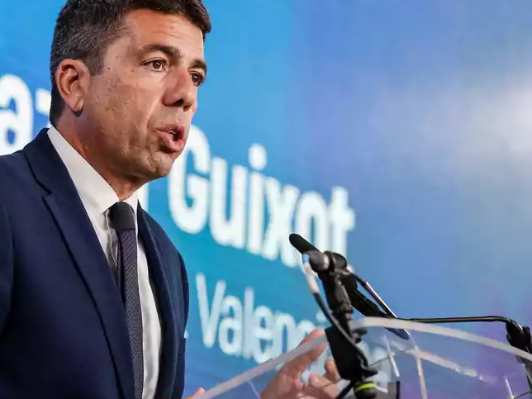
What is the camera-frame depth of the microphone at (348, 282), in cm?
485.0
